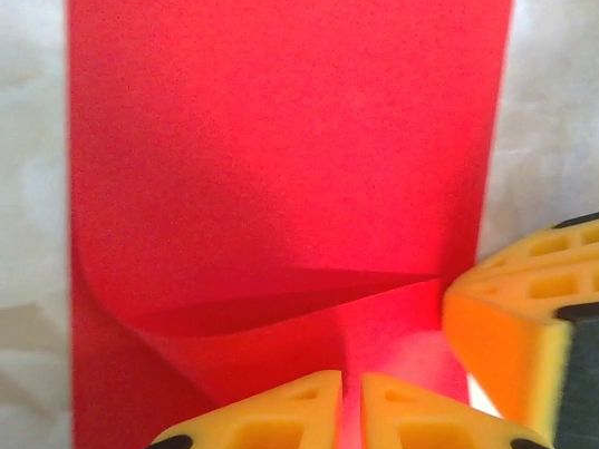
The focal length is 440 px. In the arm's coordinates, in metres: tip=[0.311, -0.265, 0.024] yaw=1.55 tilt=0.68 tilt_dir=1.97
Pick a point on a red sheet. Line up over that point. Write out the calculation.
Red sheet: pixel (283, 117)
Spot straight below the gripper: (329, 374)
Error right in the picture ≈ -0.009 m
Error up in the picture ≈ 0.057 m
Picture right, in the arm's axes = (cos(yaw), sin(yaw)) = (cos(1.55), sin(1.55)) = (0.021, 1.000)
Picture up, in the arm's axes = (-sin(yaw), cos(yaw)) = (-1.000, 0.021)
Move = error right × picture right + error up × picture up = -0.009 × (0.021, 1.000) + 0.057 × (-1.000, 0.021) = (-0.057, -0.008) m
Target = tip + move = (0.311, -0.265) + (-0.057, -0.008) = (0.254, -0.273) m
Length of the move = √((-0.057)² + (-0.008)²) = 0.058 m
Lined up before moving (within 0.02 m)? 0.058 ≥ 0.02, so no
